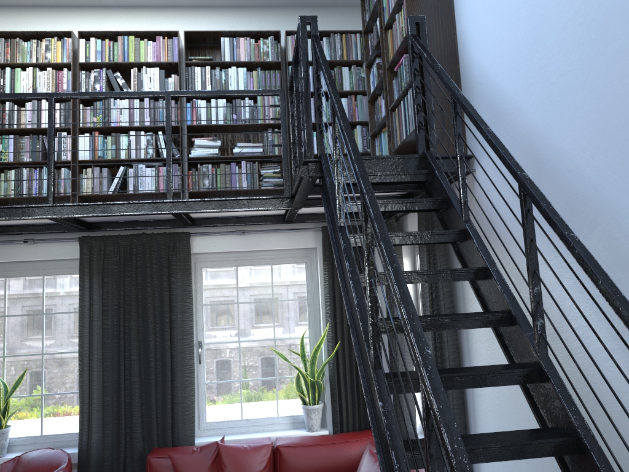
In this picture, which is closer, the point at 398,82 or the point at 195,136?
the point at 398,82

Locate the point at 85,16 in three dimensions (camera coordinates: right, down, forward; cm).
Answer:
(-212, -183, 503)

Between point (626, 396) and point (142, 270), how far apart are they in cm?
381

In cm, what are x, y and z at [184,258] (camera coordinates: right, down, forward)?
(-113, 38, 472)

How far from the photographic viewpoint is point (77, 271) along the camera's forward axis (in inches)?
190

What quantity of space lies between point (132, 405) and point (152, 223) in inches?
60.2

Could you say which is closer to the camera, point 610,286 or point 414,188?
point 610,286

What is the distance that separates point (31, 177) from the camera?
14.8 feet

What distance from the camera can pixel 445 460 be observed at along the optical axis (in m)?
1.13

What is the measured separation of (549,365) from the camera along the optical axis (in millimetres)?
1779

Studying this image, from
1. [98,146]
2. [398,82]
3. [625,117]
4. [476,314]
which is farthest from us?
[98,146]

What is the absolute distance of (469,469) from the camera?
1023mm

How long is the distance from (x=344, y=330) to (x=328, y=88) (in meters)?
2.78

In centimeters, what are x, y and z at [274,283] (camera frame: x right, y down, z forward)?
(-37, 64, 501)

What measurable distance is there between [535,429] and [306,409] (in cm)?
322

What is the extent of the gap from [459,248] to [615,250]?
2.46 feet

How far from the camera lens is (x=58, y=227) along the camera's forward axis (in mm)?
4697

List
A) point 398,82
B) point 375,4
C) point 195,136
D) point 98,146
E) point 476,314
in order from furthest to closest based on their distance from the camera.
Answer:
point 195,136
point 98,146
point 375,4
point 398,82
point 476,314

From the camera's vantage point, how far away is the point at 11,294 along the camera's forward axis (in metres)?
4.77

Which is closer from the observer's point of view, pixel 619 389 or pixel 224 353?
pixel 619 389

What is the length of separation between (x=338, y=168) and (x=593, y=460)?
1411 mm

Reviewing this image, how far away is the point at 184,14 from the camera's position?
16.8 ft

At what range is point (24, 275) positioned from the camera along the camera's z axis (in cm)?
477
